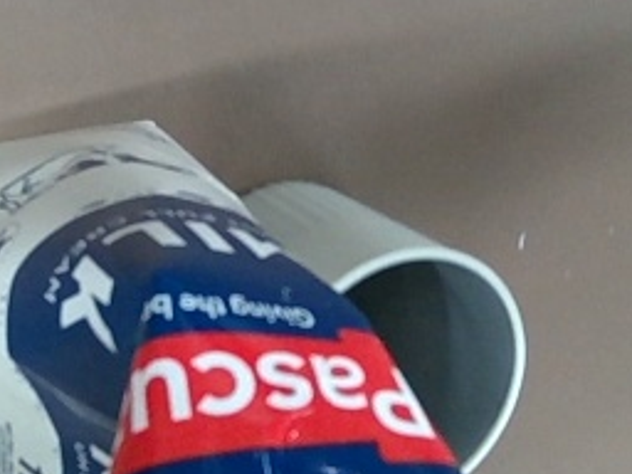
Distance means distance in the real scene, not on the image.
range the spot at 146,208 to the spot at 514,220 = 24.0 cm
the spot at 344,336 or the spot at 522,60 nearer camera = The spot at 344,336
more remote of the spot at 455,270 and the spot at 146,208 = The spot at 455,270
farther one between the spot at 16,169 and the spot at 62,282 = The spot at 16,169
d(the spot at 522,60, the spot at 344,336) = 25.9 cm
